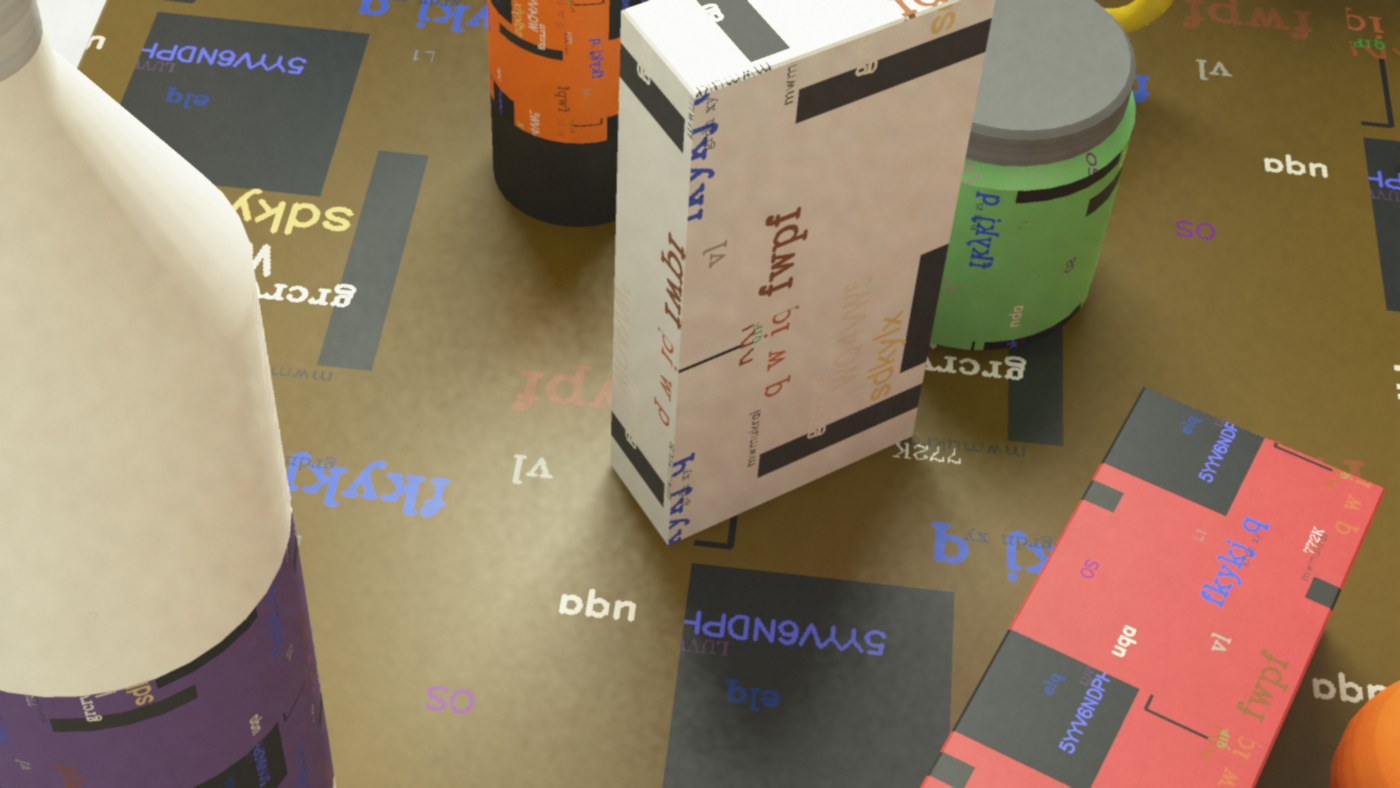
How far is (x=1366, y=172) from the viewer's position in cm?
80.2

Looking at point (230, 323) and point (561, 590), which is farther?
point (561, 590)

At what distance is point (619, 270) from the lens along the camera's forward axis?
62.6cm

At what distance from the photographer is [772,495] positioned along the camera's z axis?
68.9 centimetres

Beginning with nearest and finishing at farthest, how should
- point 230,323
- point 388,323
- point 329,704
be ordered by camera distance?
point 230,323
point 329,704
point 388,323

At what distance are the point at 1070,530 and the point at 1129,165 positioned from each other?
236mm

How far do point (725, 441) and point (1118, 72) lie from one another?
0.169 metres

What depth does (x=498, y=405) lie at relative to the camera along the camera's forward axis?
28.00 inches

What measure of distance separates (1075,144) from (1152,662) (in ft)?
0.567

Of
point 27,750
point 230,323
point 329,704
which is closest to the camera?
point 230,323

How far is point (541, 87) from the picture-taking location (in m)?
0.718

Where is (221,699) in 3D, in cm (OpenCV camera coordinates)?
(-10.4, 6.7, 47.9)

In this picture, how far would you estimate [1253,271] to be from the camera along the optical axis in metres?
0.766

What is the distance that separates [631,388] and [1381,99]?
0.346 metres

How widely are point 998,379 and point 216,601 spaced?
0.342 meters

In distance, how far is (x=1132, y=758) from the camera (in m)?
0.557

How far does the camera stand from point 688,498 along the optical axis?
664 millimetres

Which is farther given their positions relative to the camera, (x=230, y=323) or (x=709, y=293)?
(x=709, y=293)

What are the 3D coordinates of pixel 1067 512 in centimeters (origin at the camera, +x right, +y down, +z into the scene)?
(11.6, 3.8, 69.4)

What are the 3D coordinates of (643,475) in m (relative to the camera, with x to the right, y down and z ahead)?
(-0.017, 0.025, 0.673)

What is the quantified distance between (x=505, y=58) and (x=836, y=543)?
193 millimetres

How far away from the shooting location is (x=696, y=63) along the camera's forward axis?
1.781ft

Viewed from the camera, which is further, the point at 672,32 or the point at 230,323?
the point at 672,32
